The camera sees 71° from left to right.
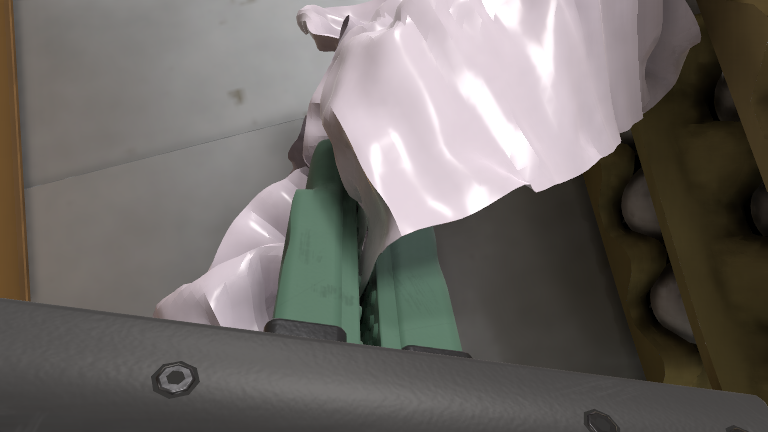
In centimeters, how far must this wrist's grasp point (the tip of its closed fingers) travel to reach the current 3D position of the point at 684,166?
14.4

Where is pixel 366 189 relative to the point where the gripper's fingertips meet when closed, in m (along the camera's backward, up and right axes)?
(0.048, -0.006, 0.005)

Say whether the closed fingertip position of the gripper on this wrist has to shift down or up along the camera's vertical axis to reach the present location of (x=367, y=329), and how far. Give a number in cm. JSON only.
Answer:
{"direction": "down", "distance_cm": 3.2}

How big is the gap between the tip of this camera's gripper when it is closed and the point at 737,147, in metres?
0.146

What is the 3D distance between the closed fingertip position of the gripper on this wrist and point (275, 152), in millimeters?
160

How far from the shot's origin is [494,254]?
0.293 metres

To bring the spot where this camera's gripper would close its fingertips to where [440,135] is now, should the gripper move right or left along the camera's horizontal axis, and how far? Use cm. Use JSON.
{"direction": "right", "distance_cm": 2.0}

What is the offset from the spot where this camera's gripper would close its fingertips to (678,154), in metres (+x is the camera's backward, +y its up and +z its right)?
(-0.065, 0.013, 0.128)

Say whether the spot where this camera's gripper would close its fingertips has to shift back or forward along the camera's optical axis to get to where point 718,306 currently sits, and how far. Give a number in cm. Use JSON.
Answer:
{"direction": "forward", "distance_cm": 5.0}

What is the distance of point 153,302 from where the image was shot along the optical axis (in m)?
0.280

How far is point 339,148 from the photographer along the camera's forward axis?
0.371 feet

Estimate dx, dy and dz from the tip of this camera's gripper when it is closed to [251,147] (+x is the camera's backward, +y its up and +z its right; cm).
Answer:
(-15.0, 2.7, -6.6)

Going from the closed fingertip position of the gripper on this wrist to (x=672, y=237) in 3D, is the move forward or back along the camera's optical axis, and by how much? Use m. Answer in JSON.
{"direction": "forward", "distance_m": 0.057}

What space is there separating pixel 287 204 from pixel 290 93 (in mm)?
174

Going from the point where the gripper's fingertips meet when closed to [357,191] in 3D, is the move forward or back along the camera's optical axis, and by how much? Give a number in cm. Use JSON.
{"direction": "back", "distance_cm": 4.2}

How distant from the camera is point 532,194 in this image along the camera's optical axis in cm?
30.2

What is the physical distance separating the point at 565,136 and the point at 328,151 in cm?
5.8

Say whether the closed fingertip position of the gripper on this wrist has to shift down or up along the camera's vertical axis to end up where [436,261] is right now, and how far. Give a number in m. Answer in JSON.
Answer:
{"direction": "down", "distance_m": 0.021}

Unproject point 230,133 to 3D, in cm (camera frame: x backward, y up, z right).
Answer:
(-30.7, 4.7, -8.8)

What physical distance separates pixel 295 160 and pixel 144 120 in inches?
6.24
